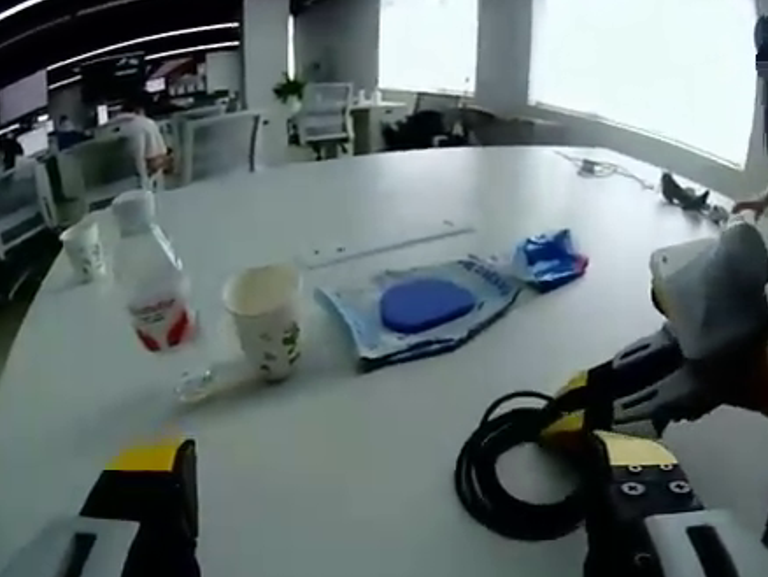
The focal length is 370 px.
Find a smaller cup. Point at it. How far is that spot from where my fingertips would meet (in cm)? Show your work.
Where the fingertips would meet: at (372, 428), depth ≈ 12.4 cm
Smaller cup: at (260, 295), depth ≈ 30.9 cm
Forward = object depth - fingertip depth = 30.9 - 12.4 = 18.5 cm
Right of the fingertips ≈ -10.1 cm
Down from the fingertips ≈ -4.1 cm
Straight-line distance = √(forward² + right² + down²) = √(18.5² + (-10.1)² + (-4.1)²) = 21.5 cm
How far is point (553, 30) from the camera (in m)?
2.06
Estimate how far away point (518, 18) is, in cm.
226.1
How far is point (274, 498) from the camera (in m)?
0.21
